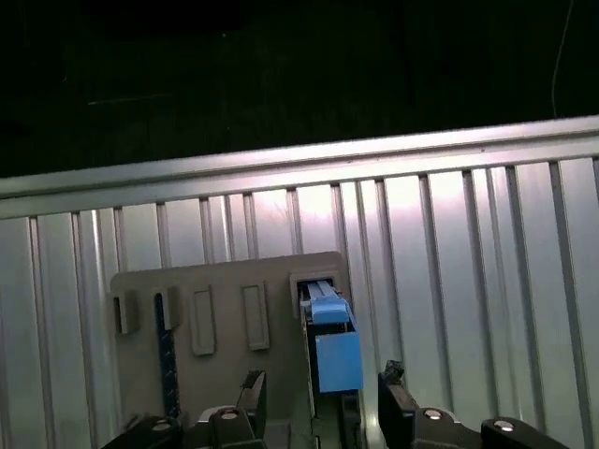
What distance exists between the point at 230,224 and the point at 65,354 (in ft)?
0.62

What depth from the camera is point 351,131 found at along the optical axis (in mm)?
1152

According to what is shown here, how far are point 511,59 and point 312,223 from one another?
1199 millimetres

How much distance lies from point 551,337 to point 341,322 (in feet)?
0.86

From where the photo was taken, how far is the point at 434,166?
0.33 metres

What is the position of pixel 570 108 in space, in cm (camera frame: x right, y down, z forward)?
(87.4, -38.8, 117.7)

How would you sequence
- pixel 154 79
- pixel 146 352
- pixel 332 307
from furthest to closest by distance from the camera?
pixel 154 79, pixel 146 352, pixel 332 307

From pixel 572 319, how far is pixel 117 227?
41.8 cm

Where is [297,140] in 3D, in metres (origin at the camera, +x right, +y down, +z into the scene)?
(-0.003, -0.276, 1.152)

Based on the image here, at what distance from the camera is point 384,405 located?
0.456 ft

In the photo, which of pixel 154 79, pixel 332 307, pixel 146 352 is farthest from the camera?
pixel 154 79

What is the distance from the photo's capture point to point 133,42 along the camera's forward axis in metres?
1.15

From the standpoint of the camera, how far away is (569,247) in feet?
1.09

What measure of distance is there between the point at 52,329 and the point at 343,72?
1.07 m

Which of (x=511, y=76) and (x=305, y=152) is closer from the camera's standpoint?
(x=305, y=152)

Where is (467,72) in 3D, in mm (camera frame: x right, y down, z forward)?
(535, -497, 1163)

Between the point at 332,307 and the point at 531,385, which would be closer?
the point at 332,307

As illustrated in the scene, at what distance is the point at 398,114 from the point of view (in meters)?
1.15

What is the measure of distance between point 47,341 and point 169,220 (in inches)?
6.14

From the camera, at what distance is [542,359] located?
328 mm

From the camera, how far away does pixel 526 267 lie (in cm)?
33.1

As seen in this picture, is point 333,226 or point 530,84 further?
point 530,84

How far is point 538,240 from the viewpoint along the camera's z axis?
331 mm
